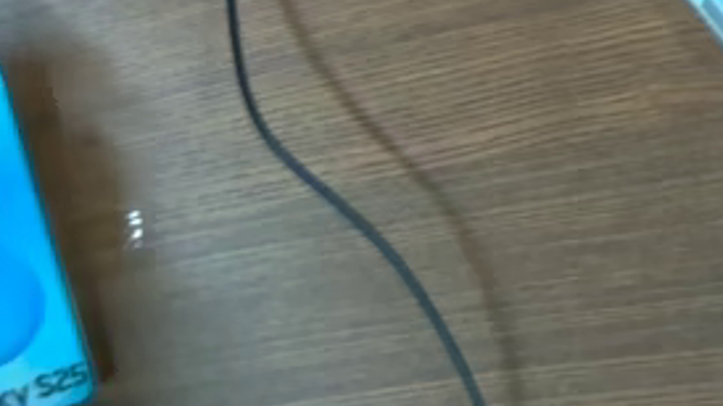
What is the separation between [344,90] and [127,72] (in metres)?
0.093

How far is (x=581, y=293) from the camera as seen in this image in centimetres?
32.4

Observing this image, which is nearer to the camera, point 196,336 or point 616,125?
point 616,125

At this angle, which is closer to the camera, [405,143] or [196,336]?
[405,143]

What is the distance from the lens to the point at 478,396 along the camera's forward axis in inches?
13.17

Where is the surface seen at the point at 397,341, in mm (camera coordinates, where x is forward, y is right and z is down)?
(343, 15, 55)

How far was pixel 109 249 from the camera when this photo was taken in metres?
0.375

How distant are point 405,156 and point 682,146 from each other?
10.8cm

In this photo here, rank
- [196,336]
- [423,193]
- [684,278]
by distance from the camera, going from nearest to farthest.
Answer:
[684,278], [423,193], [196,336]

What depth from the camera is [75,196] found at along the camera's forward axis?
380 millimetres

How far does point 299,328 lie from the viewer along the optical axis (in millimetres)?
354

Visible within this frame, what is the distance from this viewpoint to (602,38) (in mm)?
322

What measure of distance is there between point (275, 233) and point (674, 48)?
0.174 meters

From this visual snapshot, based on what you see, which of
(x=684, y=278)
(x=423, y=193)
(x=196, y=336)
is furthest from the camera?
(x=196, y=336)

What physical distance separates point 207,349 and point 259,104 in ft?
0.337

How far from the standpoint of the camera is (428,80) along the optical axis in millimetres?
340

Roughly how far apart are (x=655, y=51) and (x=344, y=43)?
0.123 metres

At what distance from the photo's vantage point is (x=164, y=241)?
1.211 ft

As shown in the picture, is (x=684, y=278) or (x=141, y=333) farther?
(x=141, y=333)

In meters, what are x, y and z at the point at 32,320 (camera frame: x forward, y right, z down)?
(0.356, -0.127, 0.046)

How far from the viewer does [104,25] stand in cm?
37.7

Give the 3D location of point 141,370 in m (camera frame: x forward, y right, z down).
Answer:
(0.372, -0.089, 0.069)

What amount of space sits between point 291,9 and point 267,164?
64 mm
